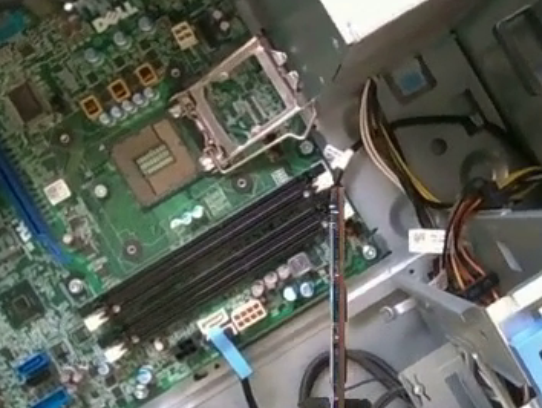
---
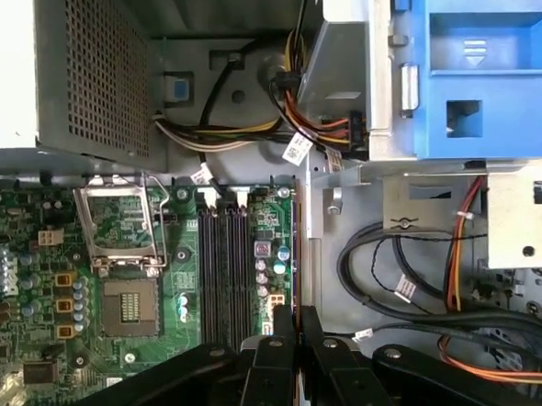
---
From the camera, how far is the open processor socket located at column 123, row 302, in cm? As far as I can tell, the open processor socket located at column 123, row 302 is 25.7 cm from the camera.
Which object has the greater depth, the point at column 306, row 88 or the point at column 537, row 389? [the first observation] Ranking the point at column 306, row 88 and the point at column 537, row 389 by depth, the farther comes out as the point at column 306, row 88.
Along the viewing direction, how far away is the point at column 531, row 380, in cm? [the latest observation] The range from the camera to the point at column 531, row 380 is 20.1 cm.
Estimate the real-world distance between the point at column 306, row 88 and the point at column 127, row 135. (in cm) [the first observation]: The direct distance between the point at column 306, row 88 and the point at column 127, row 135 works out to 10.8 cm.
